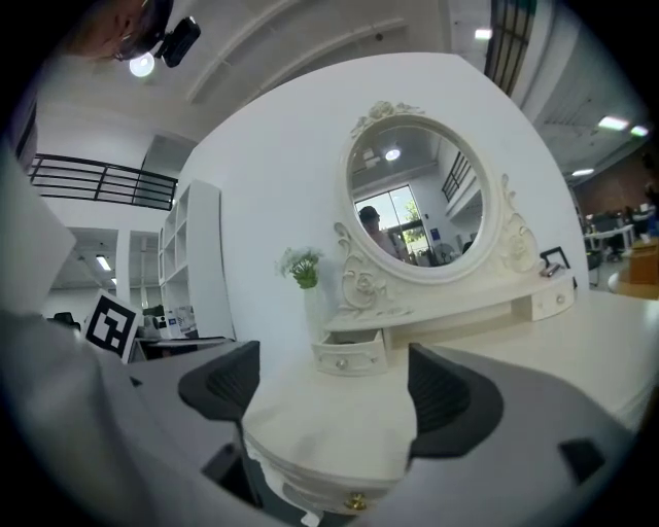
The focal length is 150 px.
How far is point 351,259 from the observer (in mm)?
516

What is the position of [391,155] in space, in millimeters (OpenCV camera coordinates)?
(227, -406, 492)

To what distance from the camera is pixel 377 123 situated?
463 millimetres

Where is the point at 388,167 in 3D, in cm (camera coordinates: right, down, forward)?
(21.2, -35.6, 49.8)

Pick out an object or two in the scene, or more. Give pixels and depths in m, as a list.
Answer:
- drawer [352, 354]: 0.297 m

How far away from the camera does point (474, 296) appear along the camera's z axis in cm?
33.8

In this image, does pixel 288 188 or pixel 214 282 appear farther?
pixel 214 282

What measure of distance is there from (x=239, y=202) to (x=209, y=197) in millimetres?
326

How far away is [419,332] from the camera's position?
421 mm

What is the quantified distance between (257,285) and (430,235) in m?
0.82

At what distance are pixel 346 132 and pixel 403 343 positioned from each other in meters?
0.84

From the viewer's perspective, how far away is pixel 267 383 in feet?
1.02

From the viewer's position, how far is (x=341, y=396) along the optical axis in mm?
236

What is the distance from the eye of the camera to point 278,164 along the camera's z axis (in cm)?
73.8

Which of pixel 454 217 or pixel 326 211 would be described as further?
pixel 326 211

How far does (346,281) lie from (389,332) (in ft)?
0.70

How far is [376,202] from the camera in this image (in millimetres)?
510
